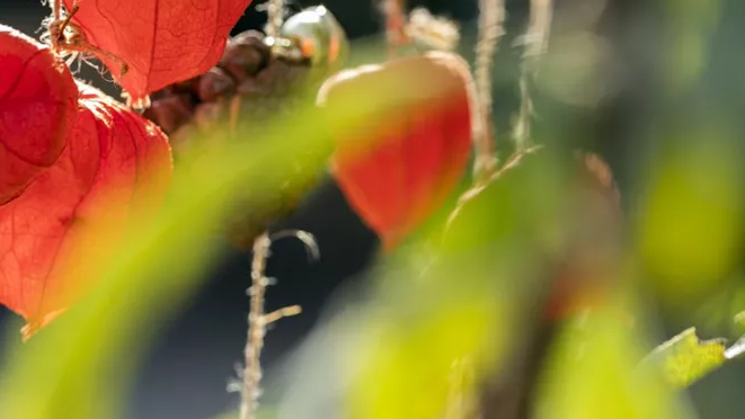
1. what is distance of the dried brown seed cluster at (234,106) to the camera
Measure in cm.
approximately 43.2 cm
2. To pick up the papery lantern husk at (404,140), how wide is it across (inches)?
approximately 1.7 in
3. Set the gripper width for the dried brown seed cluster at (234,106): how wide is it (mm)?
approximately 47 mm
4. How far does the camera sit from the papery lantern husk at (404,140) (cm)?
approximately 51.8 cm
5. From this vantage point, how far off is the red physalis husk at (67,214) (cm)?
approximately 39.5 cm
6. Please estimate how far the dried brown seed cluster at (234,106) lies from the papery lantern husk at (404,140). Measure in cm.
approximately 9.7 cm
